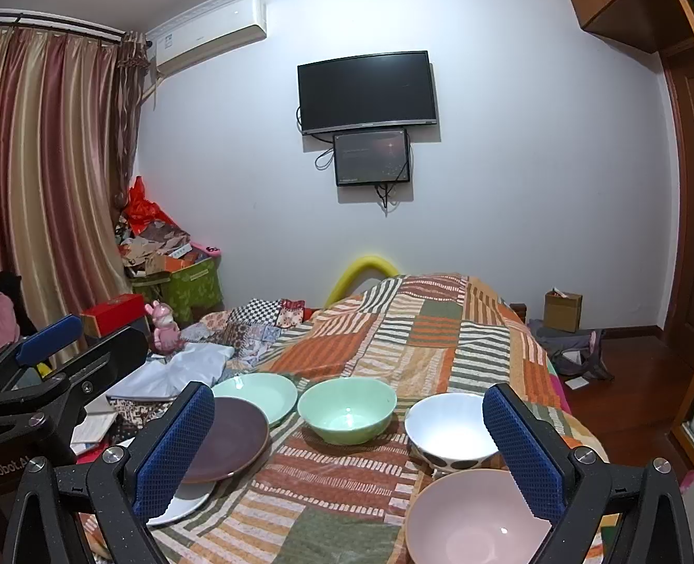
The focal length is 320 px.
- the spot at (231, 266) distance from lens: 201 centimeters.
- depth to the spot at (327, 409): 48 centimeters.
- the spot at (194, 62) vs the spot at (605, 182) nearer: The spot at (605, 182).
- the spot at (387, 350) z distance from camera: 69 centimeters.
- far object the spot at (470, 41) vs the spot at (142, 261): The spot at (142, 261).
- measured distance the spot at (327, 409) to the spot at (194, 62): 236 centimeters.
